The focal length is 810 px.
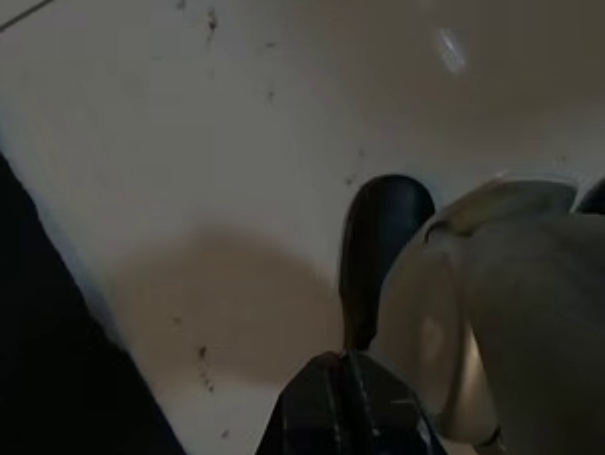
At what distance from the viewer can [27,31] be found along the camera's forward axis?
22.34 inches

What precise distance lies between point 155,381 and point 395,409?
528 millimetres

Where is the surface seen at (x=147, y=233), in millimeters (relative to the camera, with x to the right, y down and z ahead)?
(-115, 5, 587)

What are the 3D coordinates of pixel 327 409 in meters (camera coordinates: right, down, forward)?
(0.003, 0.020, 0.088)

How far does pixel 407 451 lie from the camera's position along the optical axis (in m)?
0.080

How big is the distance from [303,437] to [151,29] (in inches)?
21.18

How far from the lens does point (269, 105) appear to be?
0.596 meters

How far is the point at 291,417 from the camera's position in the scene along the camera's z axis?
0.086 meters

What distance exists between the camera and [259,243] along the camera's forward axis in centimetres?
60.1

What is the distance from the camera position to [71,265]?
57.7 centimetres

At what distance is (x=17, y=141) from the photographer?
567mm

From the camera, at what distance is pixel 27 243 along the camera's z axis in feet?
1.862

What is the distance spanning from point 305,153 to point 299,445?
52.6cm

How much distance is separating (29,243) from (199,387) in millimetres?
165

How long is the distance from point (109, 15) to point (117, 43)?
0.020 meters

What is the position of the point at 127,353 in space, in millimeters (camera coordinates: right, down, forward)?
(-131, 95, 587)

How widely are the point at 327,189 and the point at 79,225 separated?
185mm

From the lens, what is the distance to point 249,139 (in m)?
0.596
